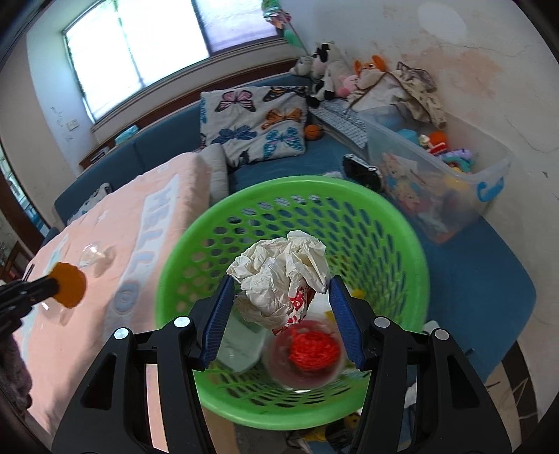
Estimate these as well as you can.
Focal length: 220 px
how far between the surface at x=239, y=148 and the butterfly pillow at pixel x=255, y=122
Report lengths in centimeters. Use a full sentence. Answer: The distance separating the surface at x=239, y=148 and the butterfly pillow at pixel x=255, y=122 is roughly 16.0 cm.
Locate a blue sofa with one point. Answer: x=168, y=150
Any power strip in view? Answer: no
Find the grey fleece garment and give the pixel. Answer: I don't see a grey fleece garment.
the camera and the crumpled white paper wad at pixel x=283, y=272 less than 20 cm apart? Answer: yes
